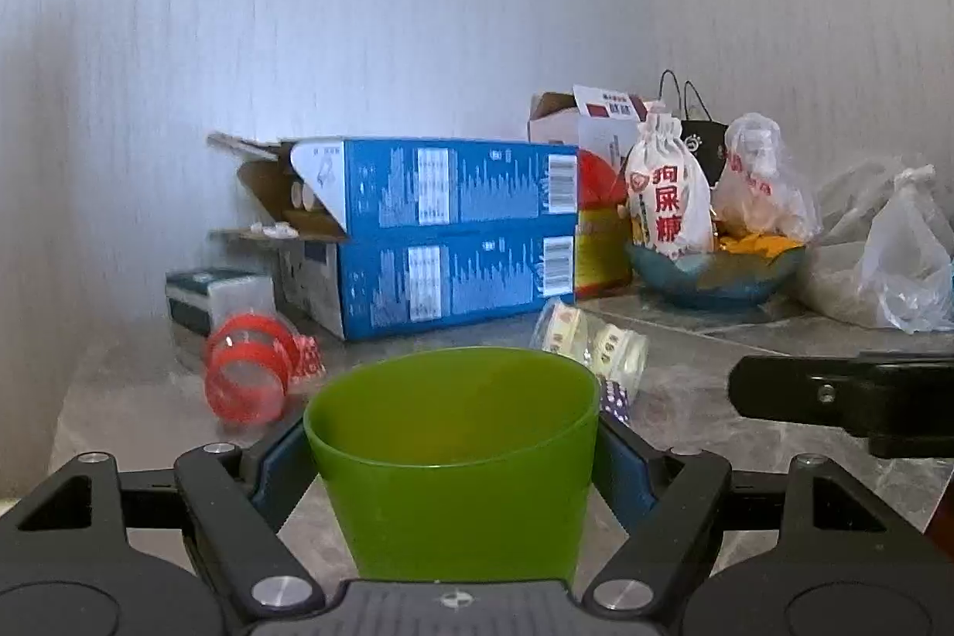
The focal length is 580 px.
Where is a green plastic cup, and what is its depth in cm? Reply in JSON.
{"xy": [461, 499], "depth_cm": 11.1}
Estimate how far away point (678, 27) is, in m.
1.080
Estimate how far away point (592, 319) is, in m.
0.400
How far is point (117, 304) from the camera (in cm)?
66.9
